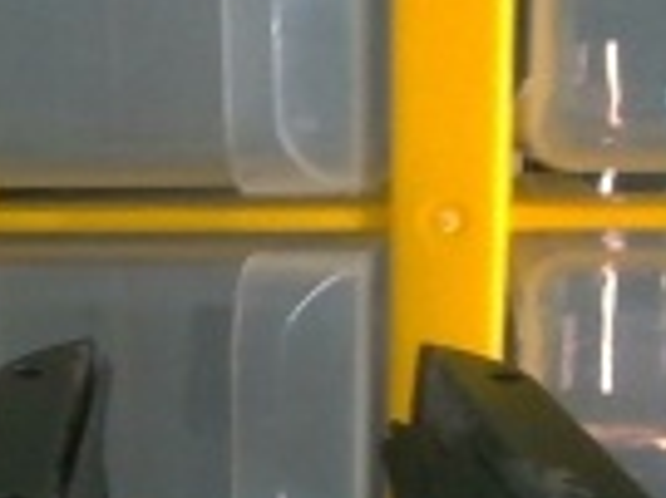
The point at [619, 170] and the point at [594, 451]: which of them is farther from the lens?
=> The point at [619, 170].
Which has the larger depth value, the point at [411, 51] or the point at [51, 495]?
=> The point at [411, 51].
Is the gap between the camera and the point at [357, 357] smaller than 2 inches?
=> No.
